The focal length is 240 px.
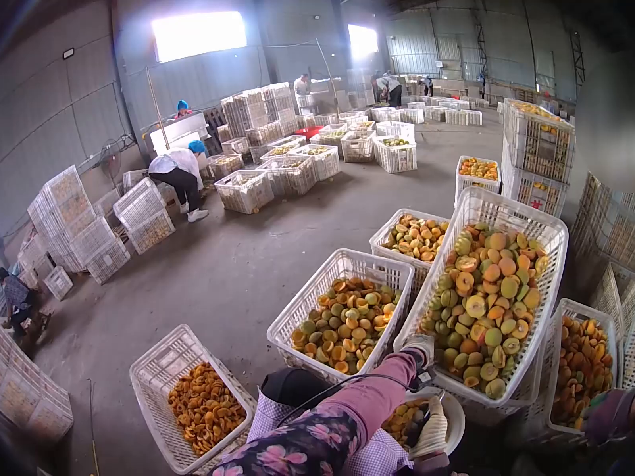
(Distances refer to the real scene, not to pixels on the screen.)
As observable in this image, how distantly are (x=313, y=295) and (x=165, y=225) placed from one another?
1.987 m

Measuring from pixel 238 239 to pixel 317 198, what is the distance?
2.608ft

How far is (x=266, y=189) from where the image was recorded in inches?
87.24

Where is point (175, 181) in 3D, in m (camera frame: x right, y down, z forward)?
(-1.546, -0.627, 2.279)

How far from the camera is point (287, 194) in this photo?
2.274m

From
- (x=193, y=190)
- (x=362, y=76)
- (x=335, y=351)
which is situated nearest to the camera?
(x=335, y=351)

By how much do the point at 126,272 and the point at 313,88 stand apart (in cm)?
497.0

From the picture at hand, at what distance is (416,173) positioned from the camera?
2.285 metres

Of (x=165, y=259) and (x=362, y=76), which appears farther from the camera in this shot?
(x=362, y=76)

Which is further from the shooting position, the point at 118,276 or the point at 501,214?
the point at 118,276

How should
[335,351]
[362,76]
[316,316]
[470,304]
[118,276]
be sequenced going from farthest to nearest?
1. [362,76]
2. [118,276]
3. [316,316]
4. [335,351]
5. [470,304]

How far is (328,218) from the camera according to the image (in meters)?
1.859

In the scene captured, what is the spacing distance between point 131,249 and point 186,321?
1740 millimetres

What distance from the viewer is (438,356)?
0.586 metres

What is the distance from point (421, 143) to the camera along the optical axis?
2.936 m

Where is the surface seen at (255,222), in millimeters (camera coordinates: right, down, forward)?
(-528, -130, 2041)

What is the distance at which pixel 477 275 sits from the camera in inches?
23.11

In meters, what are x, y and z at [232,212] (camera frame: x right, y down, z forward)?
(-0.837, -0.254, 2.288)

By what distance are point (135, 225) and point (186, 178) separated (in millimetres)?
722

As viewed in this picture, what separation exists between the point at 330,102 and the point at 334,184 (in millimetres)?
3277

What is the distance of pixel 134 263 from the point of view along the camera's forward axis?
76.07 inches

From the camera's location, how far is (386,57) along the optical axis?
27.866 feet

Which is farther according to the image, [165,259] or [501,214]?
[165,259]
